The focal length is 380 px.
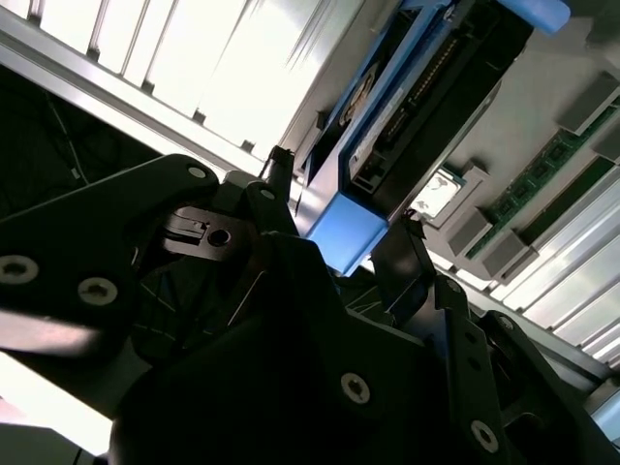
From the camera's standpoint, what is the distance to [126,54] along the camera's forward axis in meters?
0.253

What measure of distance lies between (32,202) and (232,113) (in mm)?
1276

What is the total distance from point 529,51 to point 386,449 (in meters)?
0.258

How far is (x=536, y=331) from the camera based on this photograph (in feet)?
1.160

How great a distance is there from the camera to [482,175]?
0.862 feet

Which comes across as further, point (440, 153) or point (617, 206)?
point (617, 206)

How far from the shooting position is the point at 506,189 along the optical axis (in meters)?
0.277

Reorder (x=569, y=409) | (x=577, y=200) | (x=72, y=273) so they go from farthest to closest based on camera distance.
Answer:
1. (x=577, y=200)
2. (x=569, y=409)
3. (x=72, y=273)

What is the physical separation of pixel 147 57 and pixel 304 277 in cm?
23.7

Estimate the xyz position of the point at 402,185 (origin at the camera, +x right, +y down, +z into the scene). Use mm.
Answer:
(31, -15, 125)

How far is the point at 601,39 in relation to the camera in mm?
116

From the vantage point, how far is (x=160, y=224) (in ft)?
0.315

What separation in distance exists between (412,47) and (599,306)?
12.60 inches

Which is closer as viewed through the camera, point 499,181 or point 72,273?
point 72,273

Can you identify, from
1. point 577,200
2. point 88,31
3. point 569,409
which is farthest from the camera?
point 577,200

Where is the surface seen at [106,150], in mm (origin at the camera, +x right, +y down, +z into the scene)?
(-605, -239, 1137)

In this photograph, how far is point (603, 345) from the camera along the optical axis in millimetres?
353

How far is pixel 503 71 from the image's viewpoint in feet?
0.351

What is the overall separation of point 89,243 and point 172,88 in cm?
22.5

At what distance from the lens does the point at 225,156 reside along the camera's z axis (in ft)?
0.935

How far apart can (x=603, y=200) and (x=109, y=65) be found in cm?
36.8

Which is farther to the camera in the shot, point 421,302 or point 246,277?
point 421,302

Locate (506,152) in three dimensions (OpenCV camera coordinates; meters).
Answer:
(0.138, -0.054, 0.265)
